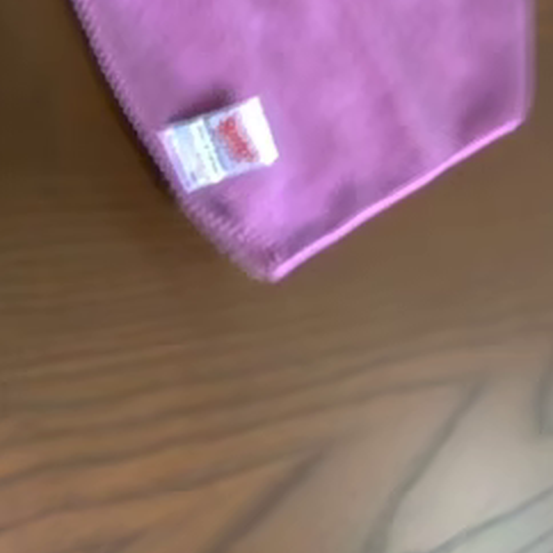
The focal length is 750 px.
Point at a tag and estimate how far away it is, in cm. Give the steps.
Location: (220, 145)
Opposite edges: (209, 115), (229, 176)
Span in the image = sqrt((229 - 209)^2 + (176 - 115)^2) = 64 px
Physical span ≈ 2.1 cm
Depth = focal length * physical span / span in the image = 750 * 2.1 / 64 = 24.6 cm
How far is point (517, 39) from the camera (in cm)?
41.3
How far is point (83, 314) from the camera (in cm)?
20.6
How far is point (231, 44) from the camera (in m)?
0.26
